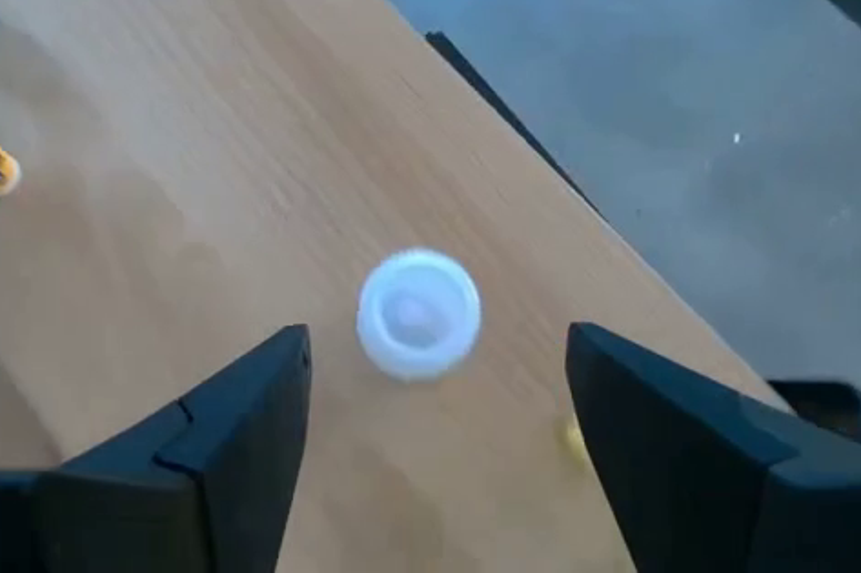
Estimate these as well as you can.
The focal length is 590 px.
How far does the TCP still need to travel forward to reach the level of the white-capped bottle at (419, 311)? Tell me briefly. The axial distance from the jaws to the white-capped bottle at (419, 311) is 0.040 m.
